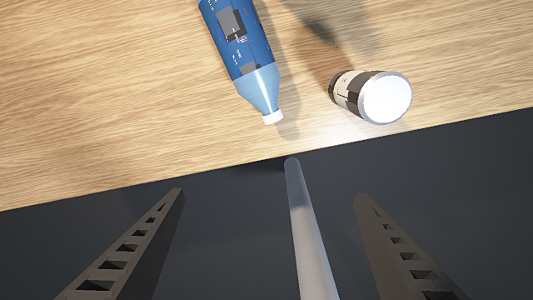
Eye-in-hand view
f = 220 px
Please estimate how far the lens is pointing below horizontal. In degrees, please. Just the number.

70

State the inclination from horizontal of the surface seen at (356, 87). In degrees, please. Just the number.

90

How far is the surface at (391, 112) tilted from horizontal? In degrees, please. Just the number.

0

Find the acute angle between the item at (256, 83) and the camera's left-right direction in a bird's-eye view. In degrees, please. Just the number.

67

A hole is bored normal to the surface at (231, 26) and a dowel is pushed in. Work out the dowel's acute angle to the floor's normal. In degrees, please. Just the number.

3

